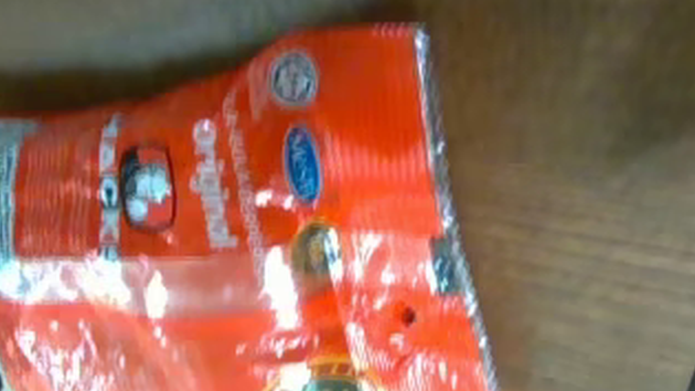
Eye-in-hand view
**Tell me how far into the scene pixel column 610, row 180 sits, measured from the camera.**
Roughly 128 mm

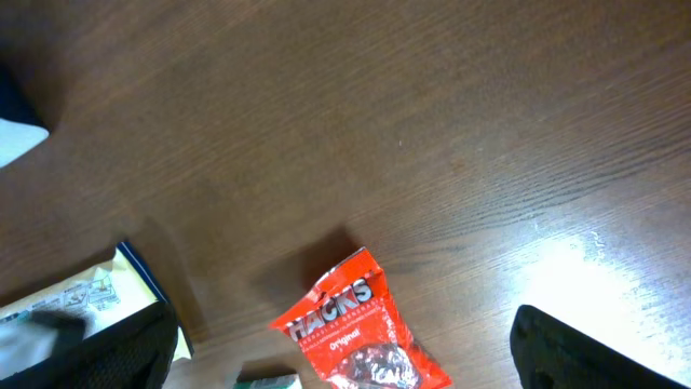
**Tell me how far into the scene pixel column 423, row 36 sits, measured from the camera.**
Roughly 300 mm

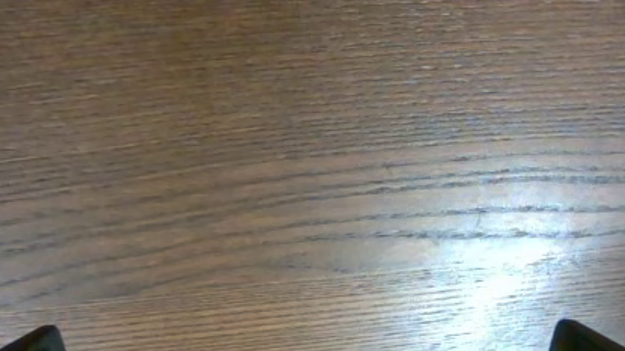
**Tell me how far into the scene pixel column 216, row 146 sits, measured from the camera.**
Roughly 145 mm

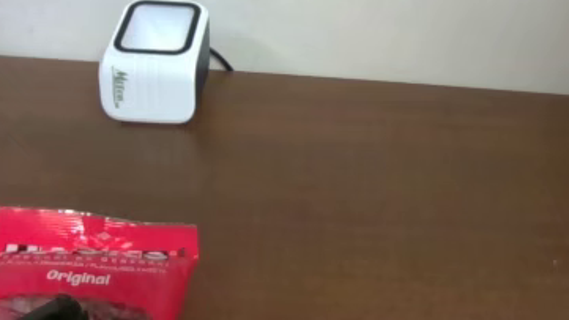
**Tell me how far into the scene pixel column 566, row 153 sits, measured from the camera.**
Roughly 482 mm

